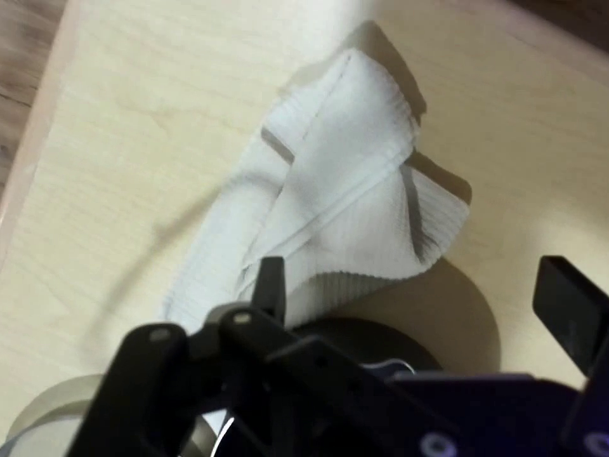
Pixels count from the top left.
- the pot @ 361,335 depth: 0.38 m
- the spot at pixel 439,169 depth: 0.38 m
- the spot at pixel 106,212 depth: 0.39 m
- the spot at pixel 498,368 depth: 0.41 m
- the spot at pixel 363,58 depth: 0.35 m
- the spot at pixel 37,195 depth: 0.39 m
